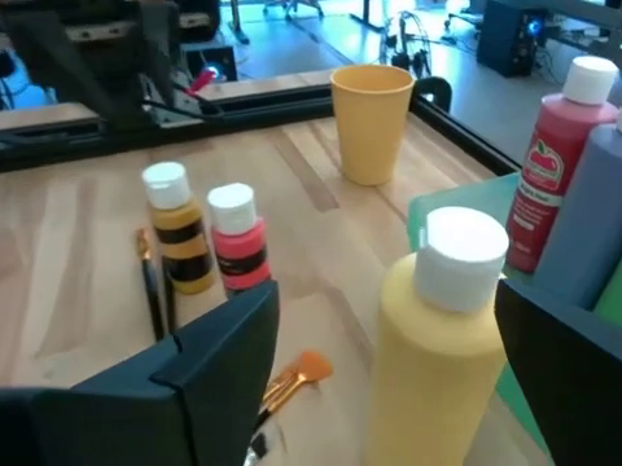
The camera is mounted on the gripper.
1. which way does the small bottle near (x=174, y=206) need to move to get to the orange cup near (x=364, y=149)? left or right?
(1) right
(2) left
(1) right
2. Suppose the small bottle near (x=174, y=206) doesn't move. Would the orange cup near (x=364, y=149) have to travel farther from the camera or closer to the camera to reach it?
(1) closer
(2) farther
(1) closer
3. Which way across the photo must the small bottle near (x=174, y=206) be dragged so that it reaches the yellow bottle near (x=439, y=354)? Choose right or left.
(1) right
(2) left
(1) right
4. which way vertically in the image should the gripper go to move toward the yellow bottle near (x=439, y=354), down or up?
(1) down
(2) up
(1) down
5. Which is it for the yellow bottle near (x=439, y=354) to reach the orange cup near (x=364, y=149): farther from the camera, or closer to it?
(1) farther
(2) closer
(1) farther
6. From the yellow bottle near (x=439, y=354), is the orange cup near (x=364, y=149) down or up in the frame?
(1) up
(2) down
(1) up
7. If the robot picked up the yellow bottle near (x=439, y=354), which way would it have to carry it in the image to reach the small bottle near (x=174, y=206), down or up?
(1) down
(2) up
(2) up
